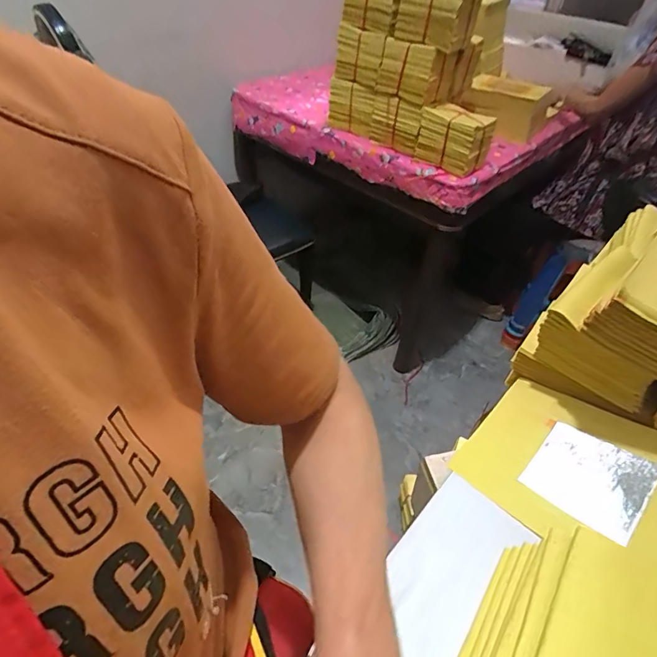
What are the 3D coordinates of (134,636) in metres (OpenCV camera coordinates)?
(-0.072, 0.114, 0.164)

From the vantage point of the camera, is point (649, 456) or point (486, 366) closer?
point (649, 456)

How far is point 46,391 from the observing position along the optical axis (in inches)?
5.60

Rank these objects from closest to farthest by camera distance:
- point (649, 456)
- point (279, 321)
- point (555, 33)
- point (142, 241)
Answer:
point (142, 241)
point (279, 321)
point (649, 456)
point (555, 33)

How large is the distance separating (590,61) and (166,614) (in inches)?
90.05

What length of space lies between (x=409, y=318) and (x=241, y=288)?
1.870m

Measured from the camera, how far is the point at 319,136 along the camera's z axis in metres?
1.476

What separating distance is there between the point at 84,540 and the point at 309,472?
6.17 inches

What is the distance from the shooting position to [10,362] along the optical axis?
0.441 ft

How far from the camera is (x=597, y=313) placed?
0.439 meters

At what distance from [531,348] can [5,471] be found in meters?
0.534

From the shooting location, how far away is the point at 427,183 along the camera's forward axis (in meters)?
1.256

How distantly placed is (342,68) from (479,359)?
4.106ft

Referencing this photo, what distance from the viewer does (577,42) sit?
1781mm

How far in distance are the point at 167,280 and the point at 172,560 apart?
11.3 cm

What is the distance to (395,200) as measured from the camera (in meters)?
1.373

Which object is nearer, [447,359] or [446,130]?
[446,130]

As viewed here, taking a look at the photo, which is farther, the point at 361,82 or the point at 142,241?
the point at 361,82

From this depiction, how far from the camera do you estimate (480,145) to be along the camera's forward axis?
1.220 m

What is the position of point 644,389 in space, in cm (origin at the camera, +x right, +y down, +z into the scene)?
(32.4, 6.3, 45.8)

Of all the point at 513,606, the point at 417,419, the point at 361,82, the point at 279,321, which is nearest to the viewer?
the point at 279,321

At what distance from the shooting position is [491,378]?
5.893 ft

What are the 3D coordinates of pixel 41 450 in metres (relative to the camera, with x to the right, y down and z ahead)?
(-0.091, 0.039, 0.141)
